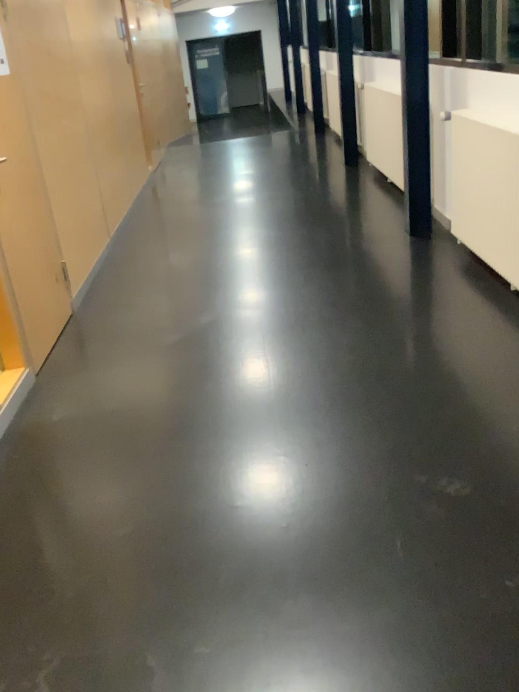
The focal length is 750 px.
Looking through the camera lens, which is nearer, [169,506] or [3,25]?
[169,506]

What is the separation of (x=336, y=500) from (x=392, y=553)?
1.07 ft

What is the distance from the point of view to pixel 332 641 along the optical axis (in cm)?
186

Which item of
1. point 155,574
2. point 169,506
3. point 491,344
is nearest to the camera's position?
point 155,574

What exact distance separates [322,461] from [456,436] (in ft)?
1.62

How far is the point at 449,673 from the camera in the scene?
173 cm

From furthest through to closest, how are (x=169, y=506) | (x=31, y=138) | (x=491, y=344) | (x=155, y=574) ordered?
(x=31, y=138), (x=491, y=344), (x=169, y=506), (x=155, y=574)

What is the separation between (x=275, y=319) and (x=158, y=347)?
2.14 ft

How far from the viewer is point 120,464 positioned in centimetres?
281

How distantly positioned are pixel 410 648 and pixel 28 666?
97 centimetres

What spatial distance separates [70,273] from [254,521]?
9.39ft

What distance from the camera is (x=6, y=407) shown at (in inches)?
130

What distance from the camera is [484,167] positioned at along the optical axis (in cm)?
402

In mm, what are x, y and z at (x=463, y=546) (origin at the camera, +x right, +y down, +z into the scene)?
(584, 574, 2154)

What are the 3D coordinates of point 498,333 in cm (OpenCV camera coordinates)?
(111, -6, 354)

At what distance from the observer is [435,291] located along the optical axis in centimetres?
420

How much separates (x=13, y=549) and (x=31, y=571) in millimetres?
153

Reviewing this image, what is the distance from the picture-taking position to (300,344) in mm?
3701

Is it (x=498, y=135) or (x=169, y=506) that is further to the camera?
(x=498, y=135)

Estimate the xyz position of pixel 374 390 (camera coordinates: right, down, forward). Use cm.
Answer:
(48, 19, 314)

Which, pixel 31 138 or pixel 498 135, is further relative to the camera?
pixel 31 138

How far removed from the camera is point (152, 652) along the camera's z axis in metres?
1.90

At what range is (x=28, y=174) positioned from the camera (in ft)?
13.4
